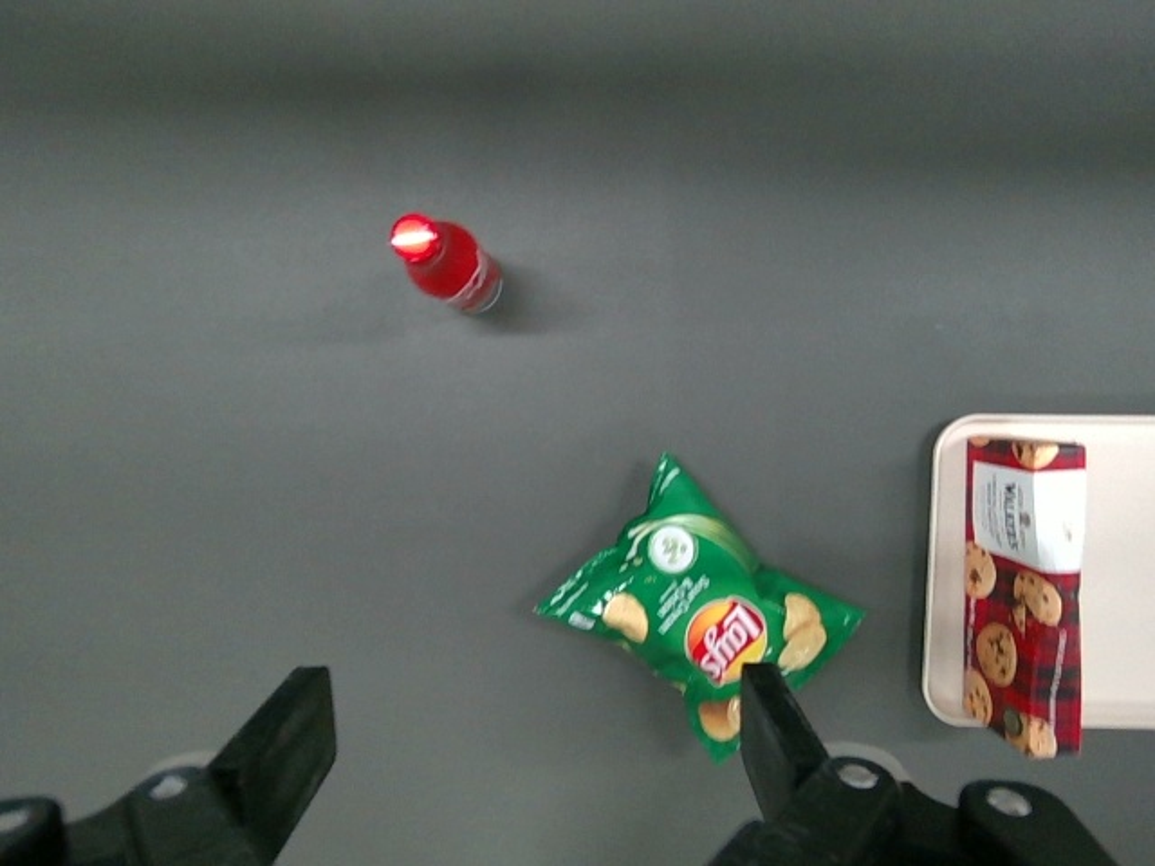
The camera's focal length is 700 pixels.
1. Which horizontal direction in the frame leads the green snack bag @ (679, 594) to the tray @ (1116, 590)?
Right.
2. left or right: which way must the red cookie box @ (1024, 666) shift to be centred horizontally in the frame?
Left.
